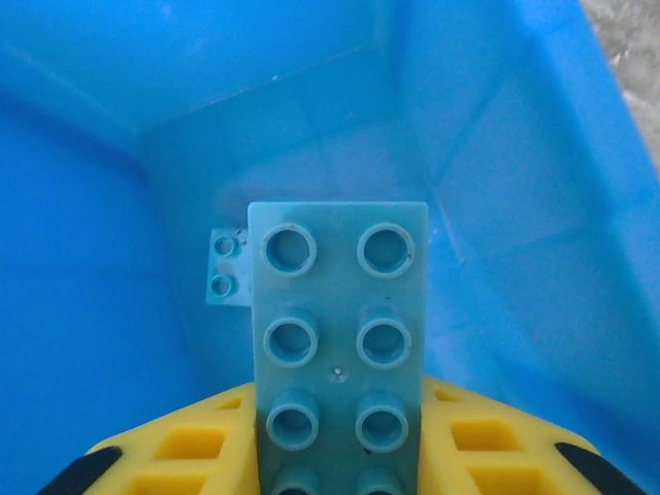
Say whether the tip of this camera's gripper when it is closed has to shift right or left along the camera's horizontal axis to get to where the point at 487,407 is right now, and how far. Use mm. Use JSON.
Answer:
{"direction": "right", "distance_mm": 28}

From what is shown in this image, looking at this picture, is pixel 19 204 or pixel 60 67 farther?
pixel 60 67

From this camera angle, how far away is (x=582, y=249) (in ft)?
0.267

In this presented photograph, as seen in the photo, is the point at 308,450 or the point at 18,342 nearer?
the point at 308,450

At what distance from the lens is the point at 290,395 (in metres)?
0.071

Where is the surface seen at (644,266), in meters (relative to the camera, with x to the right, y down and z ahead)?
(0.052, 0.003, 0.067)

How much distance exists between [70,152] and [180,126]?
0.196 feet

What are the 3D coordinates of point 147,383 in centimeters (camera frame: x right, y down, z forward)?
(-6.6, 4.8, 14.3)

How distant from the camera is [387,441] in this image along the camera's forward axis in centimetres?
7.1

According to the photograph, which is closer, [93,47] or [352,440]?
[352,440]

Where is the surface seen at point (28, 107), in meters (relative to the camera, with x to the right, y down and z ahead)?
(-0.099, -0.046, 0.130)

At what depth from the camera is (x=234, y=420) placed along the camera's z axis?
0.071m

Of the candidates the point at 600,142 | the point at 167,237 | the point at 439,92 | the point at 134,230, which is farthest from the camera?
the point at 167,237

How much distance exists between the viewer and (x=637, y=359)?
75 millimetres

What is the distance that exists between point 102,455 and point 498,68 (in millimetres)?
107

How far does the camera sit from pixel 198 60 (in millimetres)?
162

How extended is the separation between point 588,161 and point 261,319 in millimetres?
64

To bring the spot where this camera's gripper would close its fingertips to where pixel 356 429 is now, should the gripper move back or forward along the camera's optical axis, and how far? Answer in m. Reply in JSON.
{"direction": "back", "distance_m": 0.024}

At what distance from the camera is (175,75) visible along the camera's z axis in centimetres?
16.7

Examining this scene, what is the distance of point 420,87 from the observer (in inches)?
5.95

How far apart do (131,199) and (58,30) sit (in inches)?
2.62

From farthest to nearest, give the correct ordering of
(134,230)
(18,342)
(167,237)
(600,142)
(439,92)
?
(167,237)
(134,230)
(439,92)
(18,342)
(600,142)

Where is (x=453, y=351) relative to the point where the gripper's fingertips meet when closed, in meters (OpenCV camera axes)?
(0.051, 0.009, 0.078)

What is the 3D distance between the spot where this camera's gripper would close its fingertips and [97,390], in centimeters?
7.5

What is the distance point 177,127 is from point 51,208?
0.085 metres

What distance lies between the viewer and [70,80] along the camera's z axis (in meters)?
0.149

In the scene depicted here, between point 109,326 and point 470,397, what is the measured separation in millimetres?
115
